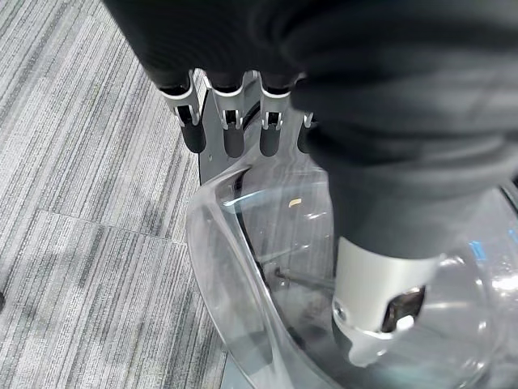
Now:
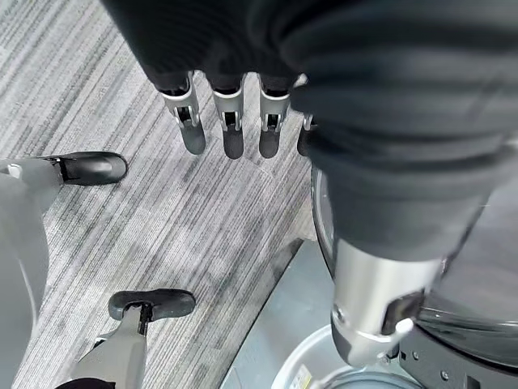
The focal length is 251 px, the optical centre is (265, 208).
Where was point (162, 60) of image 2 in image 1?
on the gripper
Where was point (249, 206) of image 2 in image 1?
[169, 286]
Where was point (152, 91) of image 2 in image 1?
[12, 202]
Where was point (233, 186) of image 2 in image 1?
[144, 272]
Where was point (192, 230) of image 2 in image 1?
[105, 341]
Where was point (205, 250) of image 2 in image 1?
[130, 357]
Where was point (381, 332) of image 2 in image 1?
on the gripper
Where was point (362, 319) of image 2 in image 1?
on the gripper
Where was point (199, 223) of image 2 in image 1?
[112, 329]
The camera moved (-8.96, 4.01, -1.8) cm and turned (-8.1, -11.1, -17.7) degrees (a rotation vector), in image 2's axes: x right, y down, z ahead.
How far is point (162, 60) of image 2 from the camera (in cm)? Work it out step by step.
In image 1: it moves with the camera, so can't triangulate
Depth by eye ≈ 7.6 cm
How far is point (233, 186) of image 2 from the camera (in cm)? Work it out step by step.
In image 1: (144, 272)
Lens distortion: small
Corrected for the turn = (144, 272) rotated by (8.1, 11.1, 17.7) degrees = (193, 204)
Parallax in x = 193 - 233 = -40 px
Pixels from centre = 193 - 265 = -72 px
Depth = (focal length * move right - pixels from centre * move ahead) / parallax = (251 * (-8.96) - (-72) * (-1.8)) / (-40) = (-2248.96 - 129.6) / (-40) = -2378.56 / (-40) = 59.5 cm
